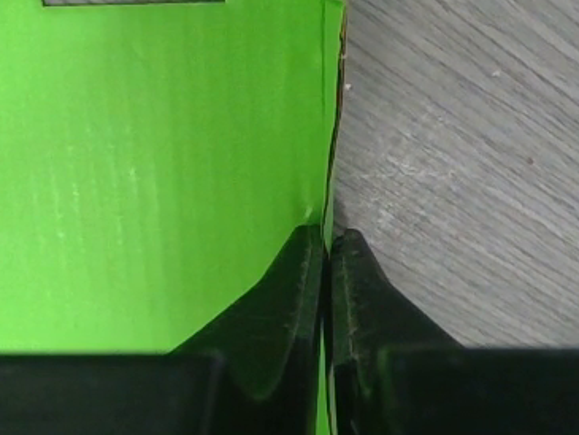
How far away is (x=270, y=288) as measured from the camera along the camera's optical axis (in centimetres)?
10.8

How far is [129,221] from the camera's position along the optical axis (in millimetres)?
146

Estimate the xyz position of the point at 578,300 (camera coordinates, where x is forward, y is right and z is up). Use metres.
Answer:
(0.165, 0.071, -0.020)

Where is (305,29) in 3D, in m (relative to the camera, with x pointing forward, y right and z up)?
(0.133, 0.003, 0.037)

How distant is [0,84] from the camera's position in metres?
0.134

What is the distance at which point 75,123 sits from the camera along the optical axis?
0.452 ft

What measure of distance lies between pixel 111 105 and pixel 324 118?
0.042m

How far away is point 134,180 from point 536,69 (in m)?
0.089

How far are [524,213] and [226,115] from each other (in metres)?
0.072

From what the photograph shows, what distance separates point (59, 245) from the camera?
0.147m

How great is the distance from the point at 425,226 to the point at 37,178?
8.3cm

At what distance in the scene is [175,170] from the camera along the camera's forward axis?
0.143 meters

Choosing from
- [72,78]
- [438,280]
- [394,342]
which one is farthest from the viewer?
[438,280]

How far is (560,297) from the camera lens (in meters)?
0.164

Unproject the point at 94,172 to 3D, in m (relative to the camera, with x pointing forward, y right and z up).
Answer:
(0.142, -0.039, 0.009)

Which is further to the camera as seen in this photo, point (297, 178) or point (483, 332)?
point (483, 332)

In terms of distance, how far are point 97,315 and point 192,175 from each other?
0.125ft

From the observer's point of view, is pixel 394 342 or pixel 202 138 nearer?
pixel 394 342

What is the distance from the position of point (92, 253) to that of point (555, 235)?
10.4cm

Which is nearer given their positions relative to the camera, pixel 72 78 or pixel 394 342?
pixel 394 342

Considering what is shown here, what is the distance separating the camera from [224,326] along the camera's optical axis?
9.3 centimetres

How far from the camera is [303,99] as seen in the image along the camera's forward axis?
13.8 centimetres

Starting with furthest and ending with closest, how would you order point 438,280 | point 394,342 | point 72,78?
1. point 438,280
2. point 72,78
3. point 394,342
